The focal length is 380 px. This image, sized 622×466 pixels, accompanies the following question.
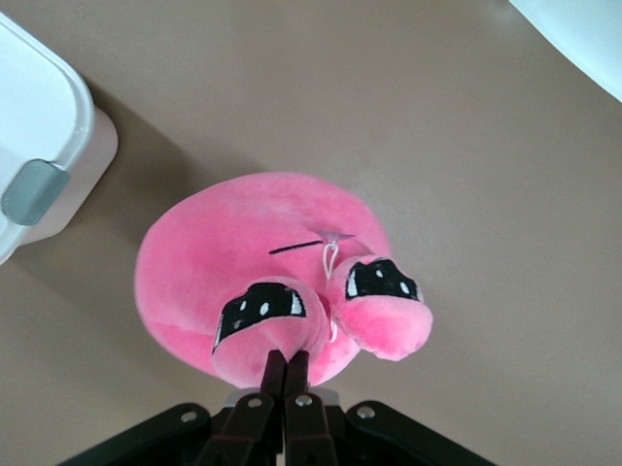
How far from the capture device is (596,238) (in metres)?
0.54

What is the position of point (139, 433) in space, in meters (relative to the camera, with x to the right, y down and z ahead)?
(-0.047, 0.054, 0.102)

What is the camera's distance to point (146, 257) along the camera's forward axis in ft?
0.78

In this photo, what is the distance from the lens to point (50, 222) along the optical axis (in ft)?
1.44

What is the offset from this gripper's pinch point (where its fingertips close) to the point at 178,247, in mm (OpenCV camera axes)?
(-74, -52, 72)

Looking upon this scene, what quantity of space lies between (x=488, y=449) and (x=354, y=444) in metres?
0.59

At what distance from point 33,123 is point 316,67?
329mm

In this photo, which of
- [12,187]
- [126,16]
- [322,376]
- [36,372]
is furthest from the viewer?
[36,372]

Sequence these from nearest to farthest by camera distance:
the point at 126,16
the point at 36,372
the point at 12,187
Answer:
the point at 12,187
the point at 126,16
the point at 36,372

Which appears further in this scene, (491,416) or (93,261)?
(491,416)

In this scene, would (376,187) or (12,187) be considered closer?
(12,187)

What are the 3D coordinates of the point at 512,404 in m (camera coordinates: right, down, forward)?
(0.300, 0.256, 0.561)

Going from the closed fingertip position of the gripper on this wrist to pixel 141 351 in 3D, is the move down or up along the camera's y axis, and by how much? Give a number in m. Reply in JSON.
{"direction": "down", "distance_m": 0.109}

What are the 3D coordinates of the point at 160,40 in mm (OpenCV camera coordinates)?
(-201, -256, 491)

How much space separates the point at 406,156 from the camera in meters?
0.52

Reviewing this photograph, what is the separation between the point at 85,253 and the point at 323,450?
0.54 m

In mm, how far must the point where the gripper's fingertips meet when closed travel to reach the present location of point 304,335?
20

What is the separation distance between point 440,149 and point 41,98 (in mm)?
465

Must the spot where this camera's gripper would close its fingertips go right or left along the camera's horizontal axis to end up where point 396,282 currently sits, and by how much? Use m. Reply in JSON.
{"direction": "right", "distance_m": 0.051}

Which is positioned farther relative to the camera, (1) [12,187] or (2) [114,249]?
(2) [114,249]

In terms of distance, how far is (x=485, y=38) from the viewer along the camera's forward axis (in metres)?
0.50

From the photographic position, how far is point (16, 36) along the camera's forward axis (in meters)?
0.35

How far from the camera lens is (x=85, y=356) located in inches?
20.98

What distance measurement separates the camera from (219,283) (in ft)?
0.73

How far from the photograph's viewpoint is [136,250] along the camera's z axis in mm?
520

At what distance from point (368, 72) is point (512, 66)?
19.7cm

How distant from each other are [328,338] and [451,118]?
431mm
